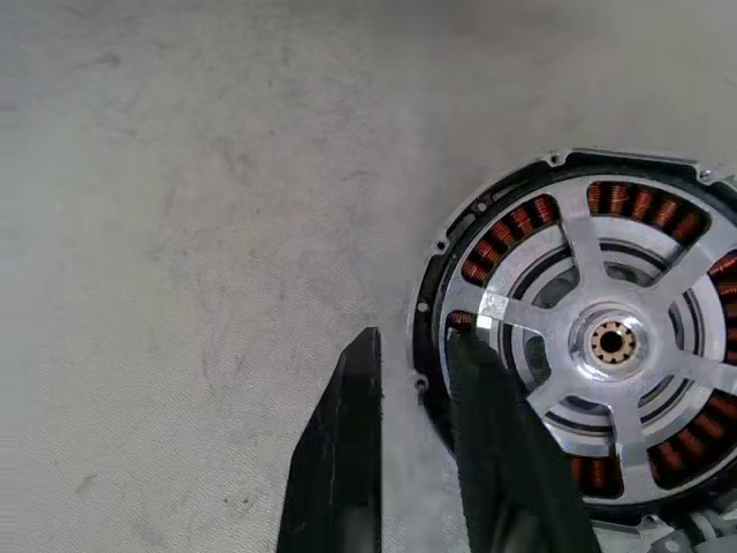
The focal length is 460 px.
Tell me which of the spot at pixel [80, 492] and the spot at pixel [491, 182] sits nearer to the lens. Looks like the spot at pixel [491, 182].
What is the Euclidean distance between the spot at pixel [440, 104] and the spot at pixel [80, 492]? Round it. 7 inches
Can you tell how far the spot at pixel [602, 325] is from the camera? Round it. Around 4 inches.
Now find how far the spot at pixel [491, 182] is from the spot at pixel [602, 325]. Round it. Straight line: 2 inches.
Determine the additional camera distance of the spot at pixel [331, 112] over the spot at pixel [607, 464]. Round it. by 3 inches
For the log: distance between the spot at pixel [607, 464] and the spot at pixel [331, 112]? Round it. Roughly 6 inches in a straight line.
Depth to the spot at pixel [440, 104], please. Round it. That's 7 inches.
